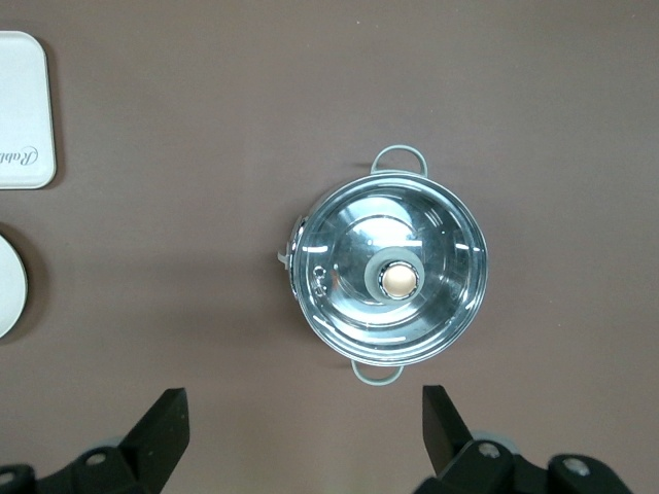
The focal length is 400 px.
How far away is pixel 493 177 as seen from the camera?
1.978 feet

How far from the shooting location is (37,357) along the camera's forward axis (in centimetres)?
61.5

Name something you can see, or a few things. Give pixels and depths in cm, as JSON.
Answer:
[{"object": "pot", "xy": [390, 276], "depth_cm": 44.8}]

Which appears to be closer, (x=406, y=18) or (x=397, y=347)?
(x=397, y=347)

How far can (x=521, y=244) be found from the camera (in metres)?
0.614

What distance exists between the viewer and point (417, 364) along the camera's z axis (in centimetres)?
62.8

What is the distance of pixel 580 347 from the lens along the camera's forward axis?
0.632m

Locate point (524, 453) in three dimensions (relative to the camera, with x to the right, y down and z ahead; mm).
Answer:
(315, 335, 645)

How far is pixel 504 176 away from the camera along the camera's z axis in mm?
603

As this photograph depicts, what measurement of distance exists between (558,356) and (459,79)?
460 millimetres

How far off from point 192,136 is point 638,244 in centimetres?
70.7

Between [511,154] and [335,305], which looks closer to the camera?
[335,305]

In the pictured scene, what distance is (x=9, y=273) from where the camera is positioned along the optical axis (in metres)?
0.595

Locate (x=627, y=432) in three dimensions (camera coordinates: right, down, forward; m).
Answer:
(0.484, 0.302, 0.647)

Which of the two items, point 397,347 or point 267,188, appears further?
point 267,188

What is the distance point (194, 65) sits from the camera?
1.898 ft

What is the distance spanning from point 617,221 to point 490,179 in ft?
0.697

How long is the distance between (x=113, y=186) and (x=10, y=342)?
0.963 feet
